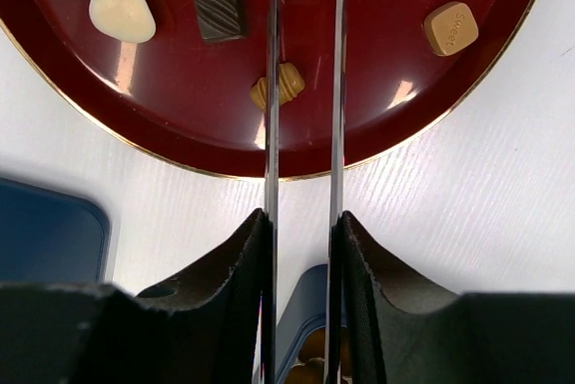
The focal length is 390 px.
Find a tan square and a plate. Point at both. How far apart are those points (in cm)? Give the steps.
Tan square: pixel (451, 28), depth ~ 21.9 cm
Plate: pixel (170, 94), depth ~ 23.8 cm
Gap across the image ~ 16.9 cm
Depth gap = 23.8 - 21.9 = 1.9 cm
Distance = sqrt(gap across the image**2 + depth gap**2) = sqrt(16.9**2 + 1.9**2) = 17.0 cm
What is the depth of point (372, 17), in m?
0.226
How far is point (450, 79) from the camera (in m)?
0.232
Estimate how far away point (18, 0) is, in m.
0.208
